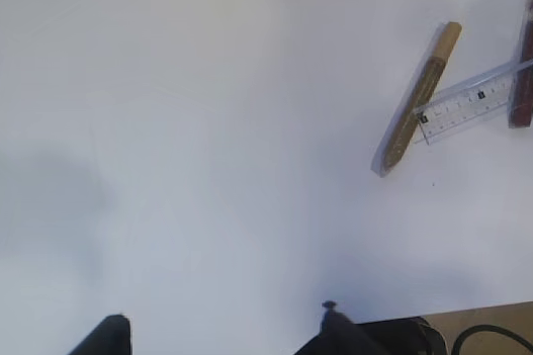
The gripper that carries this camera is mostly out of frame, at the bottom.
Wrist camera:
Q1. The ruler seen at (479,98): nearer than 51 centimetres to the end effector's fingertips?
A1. Yes

